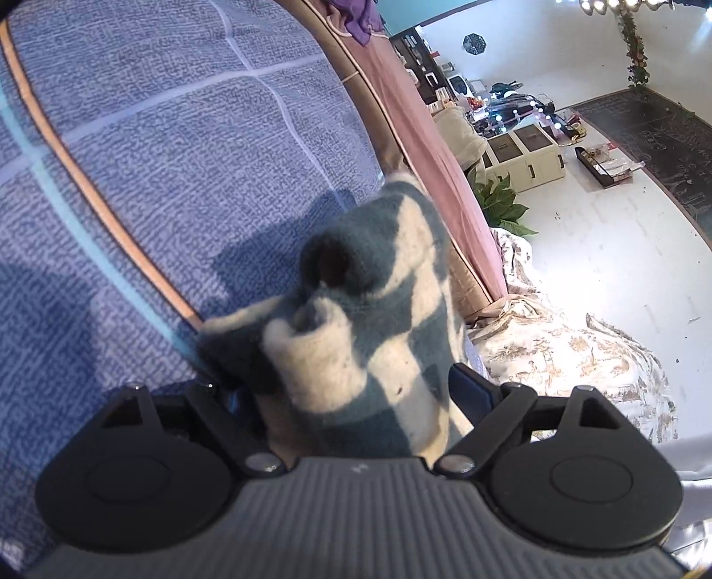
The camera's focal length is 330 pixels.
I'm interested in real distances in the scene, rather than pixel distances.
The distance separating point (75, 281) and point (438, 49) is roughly 5.08 m.
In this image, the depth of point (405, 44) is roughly 3.64 m.
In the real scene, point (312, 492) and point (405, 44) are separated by 4.95 m, point to point.
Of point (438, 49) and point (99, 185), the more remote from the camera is point (438, 49).
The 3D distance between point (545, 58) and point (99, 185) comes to 5.23 m.
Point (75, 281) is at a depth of 0.07 m.
